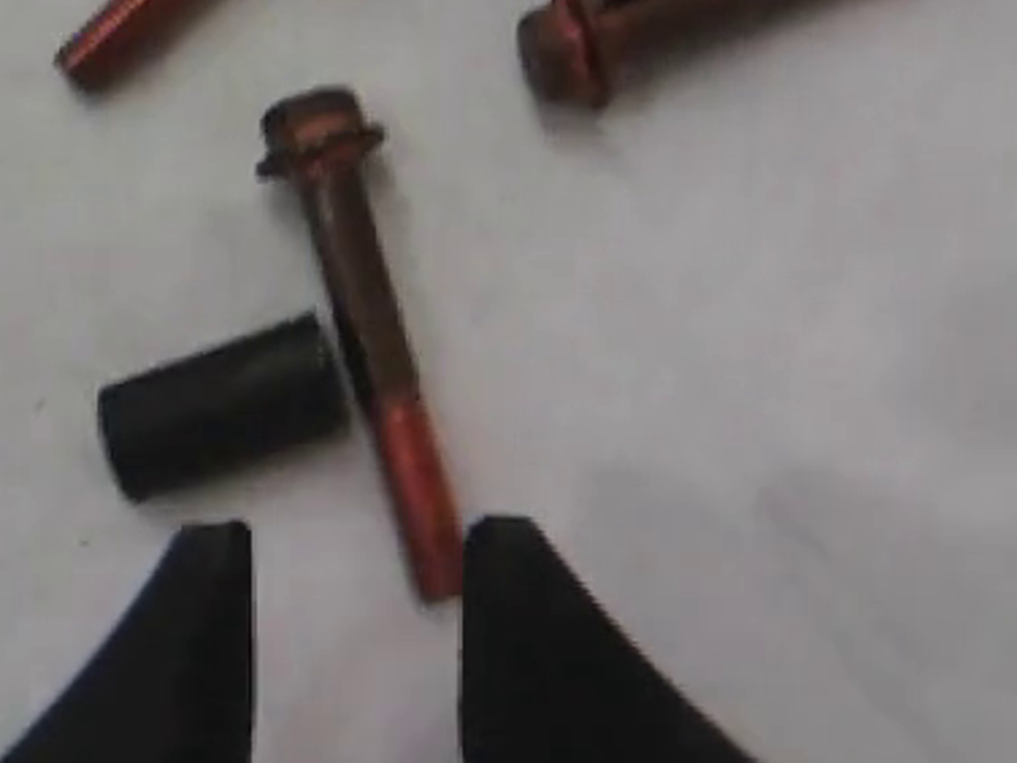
Does the black sleeve stretch wider than 35 mm? Write 1 for yes and 0 for no. 0
Whats the length of the black sleeve Somewhere around 35 mm.
How far does the camera sit from the black sleeve? That's 190 mm.
